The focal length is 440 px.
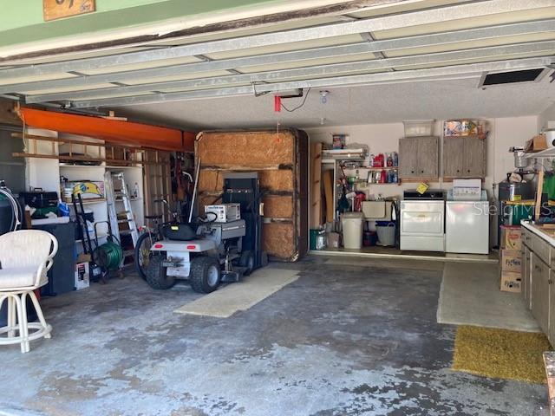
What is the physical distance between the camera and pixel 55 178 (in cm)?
599

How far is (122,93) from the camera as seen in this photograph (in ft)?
15.1

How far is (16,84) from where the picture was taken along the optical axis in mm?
4387

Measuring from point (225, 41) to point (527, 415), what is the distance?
2962 mm

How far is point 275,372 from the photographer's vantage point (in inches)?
129

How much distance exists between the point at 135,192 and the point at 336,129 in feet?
13.8

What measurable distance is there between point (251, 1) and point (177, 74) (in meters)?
2.03

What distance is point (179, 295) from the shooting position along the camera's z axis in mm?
5543

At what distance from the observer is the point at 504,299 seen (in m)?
5.20

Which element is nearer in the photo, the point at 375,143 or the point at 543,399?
the point at 543,399

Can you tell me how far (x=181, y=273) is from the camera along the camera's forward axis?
5766 millimetres

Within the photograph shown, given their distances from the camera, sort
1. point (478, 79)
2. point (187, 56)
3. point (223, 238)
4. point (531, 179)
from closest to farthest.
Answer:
point (187, 56)
point (478, 79)
point (223, 238)
point (531, 179)

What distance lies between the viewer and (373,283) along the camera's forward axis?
607 centimetres

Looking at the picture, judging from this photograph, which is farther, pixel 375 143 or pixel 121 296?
pixel 375 143

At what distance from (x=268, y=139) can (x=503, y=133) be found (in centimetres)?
436

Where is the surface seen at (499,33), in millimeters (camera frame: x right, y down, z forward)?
(1408, -1106, 2801)

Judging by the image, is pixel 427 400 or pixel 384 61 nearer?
pixel 427 400

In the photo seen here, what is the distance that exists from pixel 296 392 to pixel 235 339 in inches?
44.3

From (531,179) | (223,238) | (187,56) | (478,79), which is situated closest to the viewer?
(187,56)

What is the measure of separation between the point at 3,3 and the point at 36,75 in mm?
1788

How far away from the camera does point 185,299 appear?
5367 millimetres

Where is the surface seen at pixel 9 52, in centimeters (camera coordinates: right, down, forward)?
(-160, -93, 263)

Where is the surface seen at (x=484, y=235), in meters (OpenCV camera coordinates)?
(3.74, 0.49, 7.99)
